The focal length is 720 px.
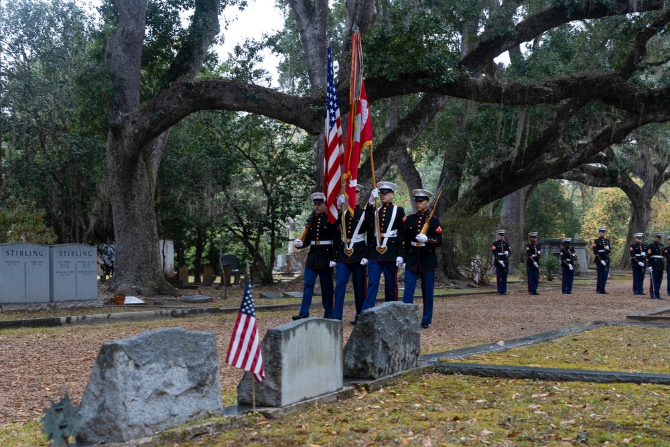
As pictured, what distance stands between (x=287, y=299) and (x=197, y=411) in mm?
11757

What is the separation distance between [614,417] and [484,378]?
159 cm

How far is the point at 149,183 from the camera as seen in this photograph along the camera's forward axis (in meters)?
16.8

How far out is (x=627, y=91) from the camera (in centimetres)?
1650

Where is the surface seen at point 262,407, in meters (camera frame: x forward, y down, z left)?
(4.83, 1.24, 0.49)

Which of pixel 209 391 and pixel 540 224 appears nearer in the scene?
pixel 209 391

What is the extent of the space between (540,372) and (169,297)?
37.0ft

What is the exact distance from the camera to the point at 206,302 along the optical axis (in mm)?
15586

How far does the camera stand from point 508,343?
337 inches

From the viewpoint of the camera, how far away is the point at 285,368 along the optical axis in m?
4.86

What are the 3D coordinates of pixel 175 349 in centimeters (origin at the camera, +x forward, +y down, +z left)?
(427, 75, 95)

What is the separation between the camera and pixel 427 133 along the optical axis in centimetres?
2616

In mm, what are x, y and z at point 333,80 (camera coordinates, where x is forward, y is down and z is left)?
(9672, -1927, 23)

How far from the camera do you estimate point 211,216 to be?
868 inches

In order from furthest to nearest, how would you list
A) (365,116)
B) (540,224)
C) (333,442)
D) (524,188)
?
(540,224) > (524,188) > (365,116) > (333,442)

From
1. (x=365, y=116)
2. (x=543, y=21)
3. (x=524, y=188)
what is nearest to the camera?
(x=365, y=116)

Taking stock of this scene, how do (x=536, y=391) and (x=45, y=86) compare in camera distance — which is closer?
(x=536, y=391)

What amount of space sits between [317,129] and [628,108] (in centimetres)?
760

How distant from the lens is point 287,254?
41000 millimetres

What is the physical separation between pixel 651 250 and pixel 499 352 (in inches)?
542

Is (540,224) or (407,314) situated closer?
(407,314)

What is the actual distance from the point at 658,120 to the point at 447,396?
47.1ft

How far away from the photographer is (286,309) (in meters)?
14.4
